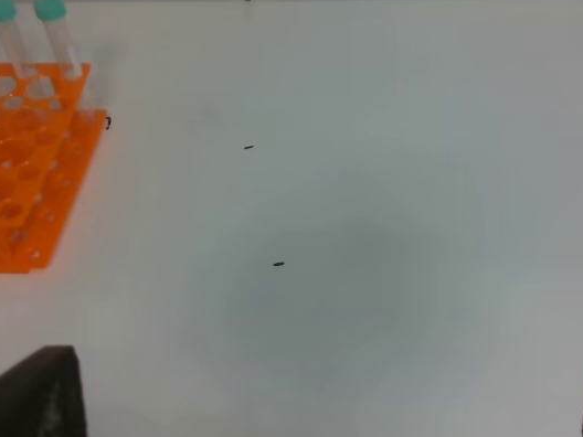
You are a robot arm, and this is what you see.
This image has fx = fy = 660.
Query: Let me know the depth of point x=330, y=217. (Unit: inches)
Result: Approximately 19.4in.
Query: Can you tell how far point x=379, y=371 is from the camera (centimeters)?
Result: I'd estimate 40.7cm.
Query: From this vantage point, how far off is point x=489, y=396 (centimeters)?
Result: Somewhere near 39.2cm.
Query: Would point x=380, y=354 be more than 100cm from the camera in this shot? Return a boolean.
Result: false
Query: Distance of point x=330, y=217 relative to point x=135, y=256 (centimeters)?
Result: Looks like 14.4cm.
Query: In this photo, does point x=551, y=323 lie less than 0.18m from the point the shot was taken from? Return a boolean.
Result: false
